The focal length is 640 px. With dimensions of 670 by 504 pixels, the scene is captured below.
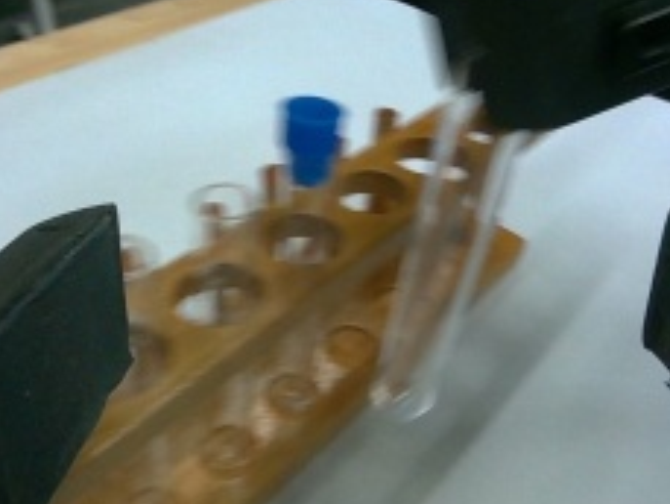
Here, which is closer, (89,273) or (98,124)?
(89,273)

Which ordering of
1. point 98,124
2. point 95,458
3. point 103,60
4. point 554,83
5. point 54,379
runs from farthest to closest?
1. point 103,60
2. point 98,124
3. point 95,458
4. point 554,83
5. point 54,379

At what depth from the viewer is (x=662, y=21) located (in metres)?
0.087

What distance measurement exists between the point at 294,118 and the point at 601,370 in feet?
0.586

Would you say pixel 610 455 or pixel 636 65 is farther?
pixel 610 455

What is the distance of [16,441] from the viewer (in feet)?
0.208

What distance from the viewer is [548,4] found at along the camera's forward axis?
0.084 m

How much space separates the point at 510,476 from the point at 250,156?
0.700 feet

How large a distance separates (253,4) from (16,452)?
0.506 metres

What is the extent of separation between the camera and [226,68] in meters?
0.430

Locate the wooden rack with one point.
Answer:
(294, 350)

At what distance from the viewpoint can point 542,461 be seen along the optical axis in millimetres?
229

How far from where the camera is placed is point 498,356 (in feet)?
0.862

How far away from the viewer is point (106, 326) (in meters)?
0.081

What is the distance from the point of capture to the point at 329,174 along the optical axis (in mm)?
166

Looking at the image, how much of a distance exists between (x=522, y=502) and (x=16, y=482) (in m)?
0.191

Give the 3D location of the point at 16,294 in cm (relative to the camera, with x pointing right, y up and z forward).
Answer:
(-3.3, -0.4, 6.4)

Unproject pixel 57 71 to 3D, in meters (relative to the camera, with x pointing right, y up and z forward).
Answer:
(-0.200, 0.129, 0.444)
